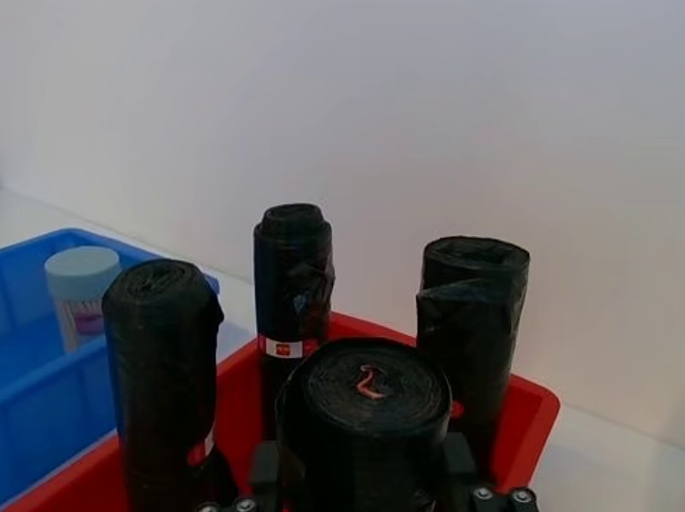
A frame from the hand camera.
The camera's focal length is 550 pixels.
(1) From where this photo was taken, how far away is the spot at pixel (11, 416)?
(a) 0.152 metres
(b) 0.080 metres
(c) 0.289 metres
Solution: (c) 0.289 metres
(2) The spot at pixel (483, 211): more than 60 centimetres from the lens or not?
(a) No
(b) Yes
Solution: (a) No
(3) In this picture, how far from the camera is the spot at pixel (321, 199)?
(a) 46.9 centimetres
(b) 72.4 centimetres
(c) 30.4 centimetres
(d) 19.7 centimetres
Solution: (a) 46.9 centimetres
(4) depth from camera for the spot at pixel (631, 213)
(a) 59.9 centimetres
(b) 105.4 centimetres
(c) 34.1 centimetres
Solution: (c) 34.1 centimetres
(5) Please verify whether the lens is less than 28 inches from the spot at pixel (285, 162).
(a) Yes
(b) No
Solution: (a) Yes
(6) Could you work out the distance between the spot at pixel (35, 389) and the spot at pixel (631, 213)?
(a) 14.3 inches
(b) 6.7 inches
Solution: (a) 14.3 inches
